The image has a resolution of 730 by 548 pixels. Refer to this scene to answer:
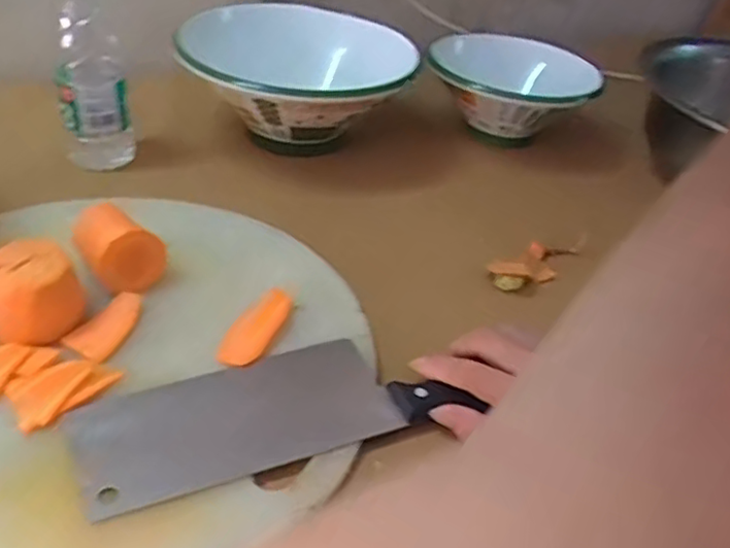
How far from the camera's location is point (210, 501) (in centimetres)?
35.4

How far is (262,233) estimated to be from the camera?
1.797ft

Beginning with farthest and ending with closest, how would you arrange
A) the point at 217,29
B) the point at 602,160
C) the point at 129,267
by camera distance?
the point at 602,160, the point at 217,29, the point at 129,267

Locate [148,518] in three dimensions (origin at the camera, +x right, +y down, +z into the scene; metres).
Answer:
(-0.109, 0.124, 0.342)

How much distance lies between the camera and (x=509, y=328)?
0.433 metres

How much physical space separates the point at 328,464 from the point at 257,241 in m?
0.215

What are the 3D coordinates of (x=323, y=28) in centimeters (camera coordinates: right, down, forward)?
(-4.4, -26.0, 71.6)

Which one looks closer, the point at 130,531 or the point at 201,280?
the point at 130,531

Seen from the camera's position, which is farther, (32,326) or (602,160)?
(602,160)

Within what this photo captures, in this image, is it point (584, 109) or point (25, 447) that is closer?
point (25, 447)

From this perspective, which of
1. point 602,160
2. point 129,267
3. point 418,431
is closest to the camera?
point 418,431

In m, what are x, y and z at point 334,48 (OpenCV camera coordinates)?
(-0.032, -0.239, 0.719)

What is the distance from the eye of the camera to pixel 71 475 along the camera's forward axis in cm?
35.3

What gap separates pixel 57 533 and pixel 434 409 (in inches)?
8.35

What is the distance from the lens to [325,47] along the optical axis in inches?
28.51

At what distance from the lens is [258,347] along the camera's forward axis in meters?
0.440

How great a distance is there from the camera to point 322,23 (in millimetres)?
716

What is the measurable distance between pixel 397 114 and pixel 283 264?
283 mm

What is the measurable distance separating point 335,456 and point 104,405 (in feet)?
0.455

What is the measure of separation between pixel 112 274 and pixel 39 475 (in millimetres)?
148

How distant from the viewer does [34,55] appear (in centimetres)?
68.0

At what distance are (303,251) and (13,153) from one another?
1.332 feet

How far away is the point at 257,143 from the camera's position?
690 mm
